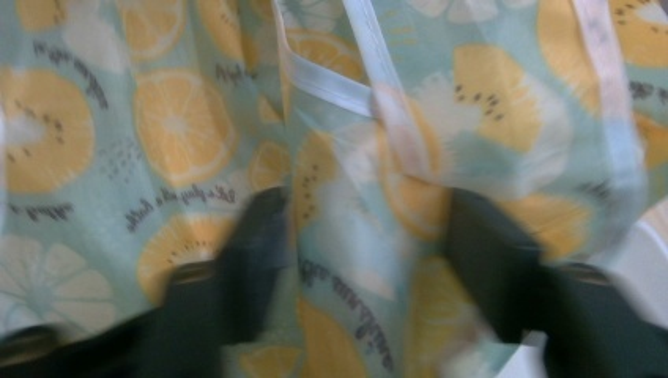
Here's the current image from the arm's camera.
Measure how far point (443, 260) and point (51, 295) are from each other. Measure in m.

As the crow flies, point (443, 260) to point (51, 295) is 0.110 metres.

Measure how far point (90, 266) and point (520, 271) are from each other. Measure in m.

As the crow flies, point (90, 266) to point (520, 271) is 0.114 metres.

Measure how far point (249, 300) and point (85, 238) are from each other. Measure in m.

As the crow flies, point (249, 300) to point (85, 238) is 0.064 metres.

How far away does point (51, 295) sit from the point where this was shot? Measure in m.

Along the camera's viewing axis, point (51, 295) is 0.096 metres out.

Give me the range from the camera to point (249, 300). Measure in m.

Point (249, 300) lies at roughly 0.071 metres from the camera.

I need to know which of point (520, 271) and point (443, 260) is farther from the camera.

Of the pair point (520, 271) and point (443, 260), the one farther out is point (443, 260).

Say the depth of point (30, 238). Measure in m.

The distance from the camera to point (30, 238) comes out to 0.097 metres.

